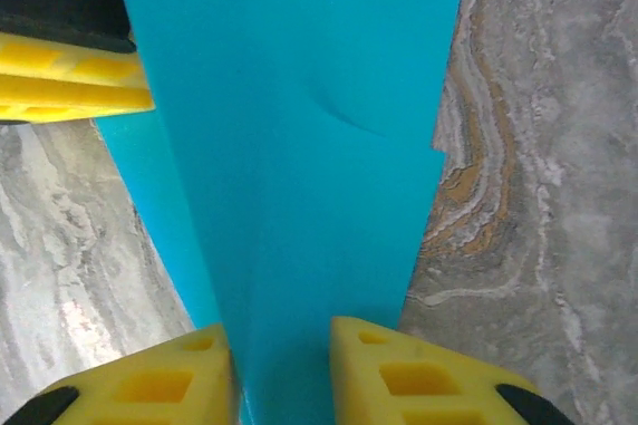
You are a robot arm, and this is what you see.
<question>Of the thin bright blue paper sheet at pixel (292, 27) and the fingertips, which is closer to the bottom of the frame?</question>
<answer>the fingertips</answer>
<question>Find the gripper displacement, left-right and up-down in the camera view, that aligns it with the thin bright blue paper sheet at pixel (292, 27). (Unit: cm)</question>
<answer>0.1 cm right and 6.0 cm up</answer>
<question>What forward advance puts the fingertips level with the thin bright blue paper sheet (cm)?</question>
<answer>3.7 cm</answer>
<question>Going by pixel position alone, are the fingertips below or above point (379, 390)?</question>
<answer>above</answer>
